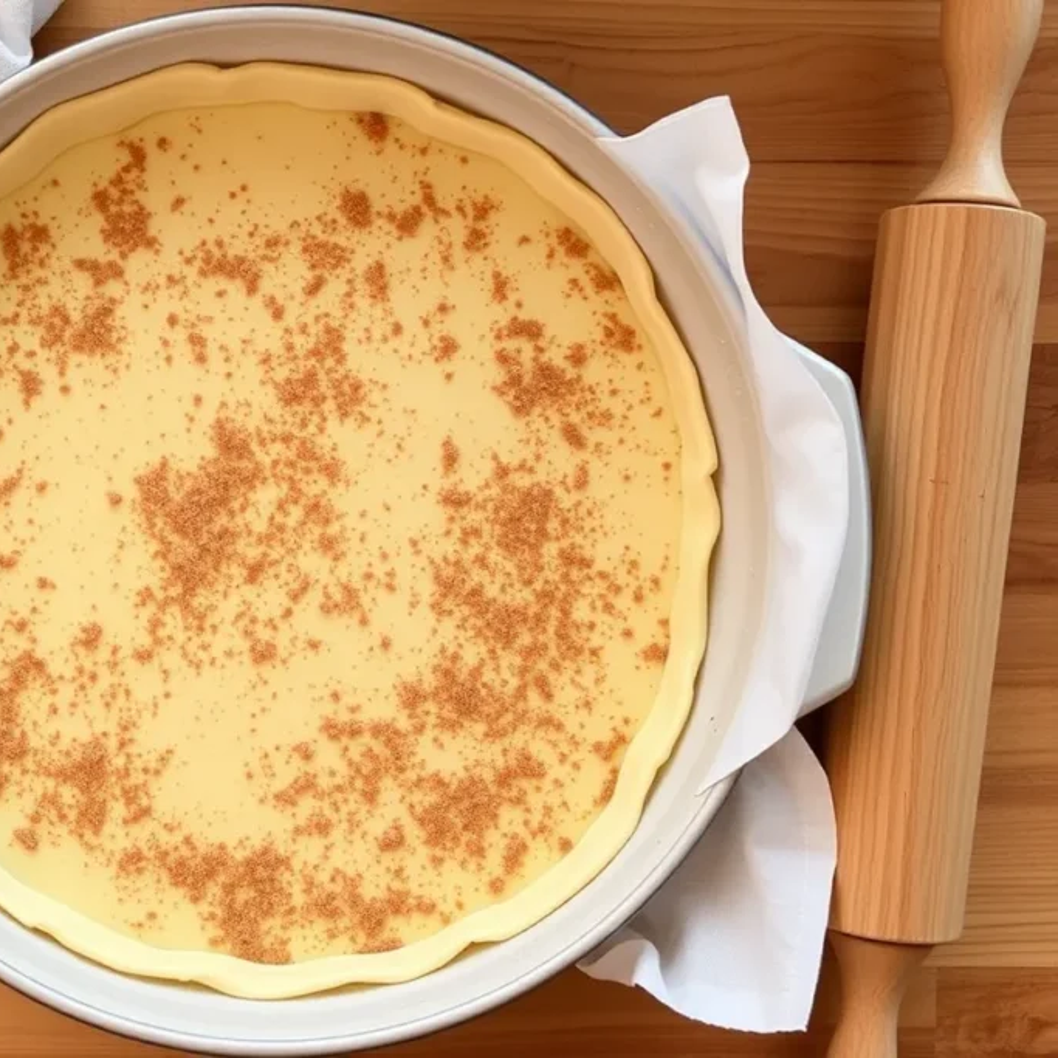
Estimate the real-world distance between the surface at (293, 638) and the pale yellow dough surface near (273, 529). Tell me briefly.
=> 31 millimetres or so.
Estimate the real-world distance between the surface at (569, 231) and the surface at (810, 168). Tell me briefly.
=> 71 millimetres or so.
Tell me the distance from the viewpoint to the pale yellow dough surface near (273, 529). Tell me briefly.
=> 526 millimetres from the camera.
How far away from the viewer does the surface at (569, 231) sit? Tell me briefly.
=> The depth is 523 millimetres.
From this vantage point, how far off is the surface at (896, 186)? Tell me briefly.
=> Roughly 530 millimetres.
